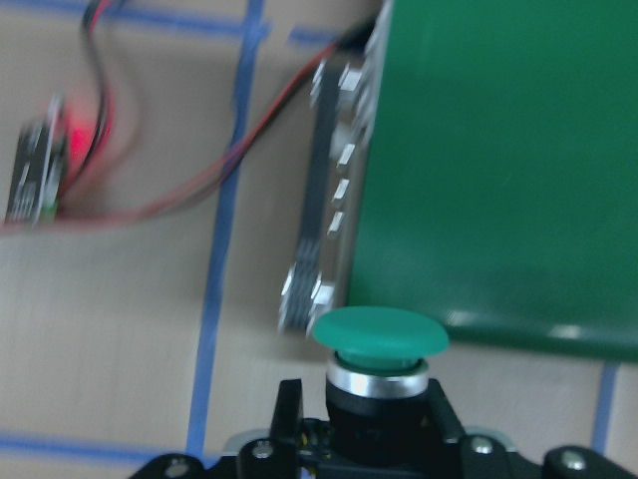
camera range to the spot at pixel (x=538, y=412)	0.28 m
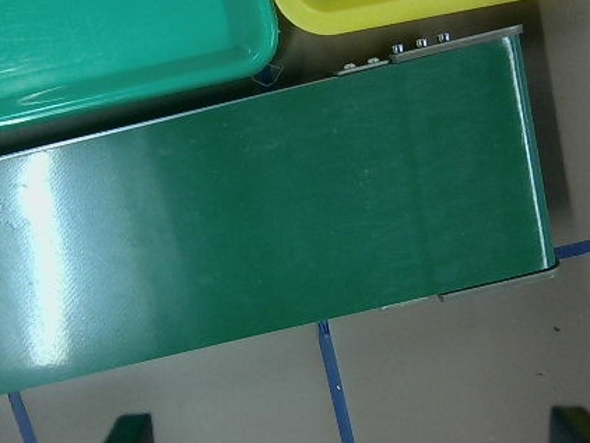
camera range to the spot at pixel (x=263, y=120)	0.39 m
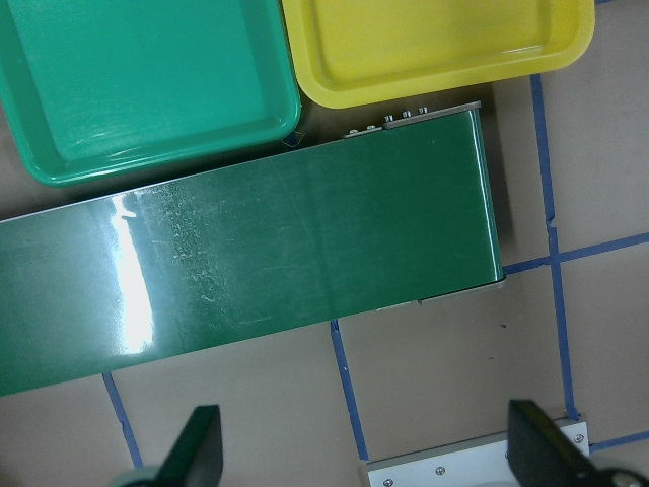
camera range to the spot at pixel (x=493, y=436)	0.53 m
